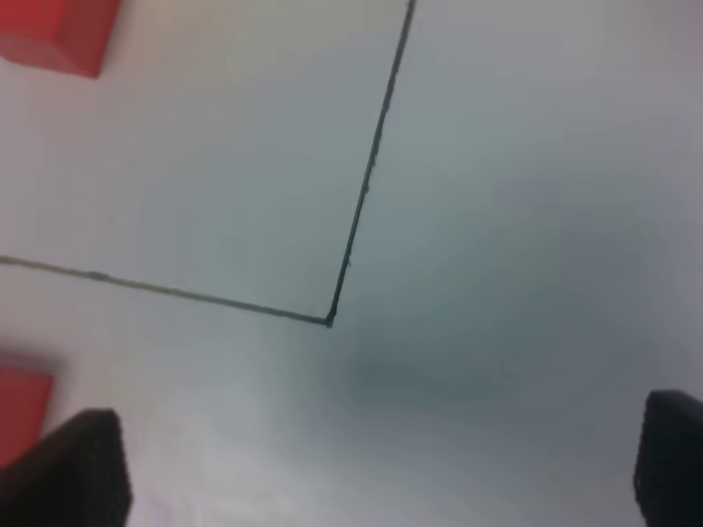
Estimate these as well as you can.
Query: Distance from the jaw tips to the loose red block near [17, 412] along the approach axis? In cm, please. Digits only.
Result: 11.6
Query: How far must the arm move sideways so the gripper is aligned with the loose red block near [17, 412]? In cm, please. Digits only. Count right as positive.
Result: -12.5
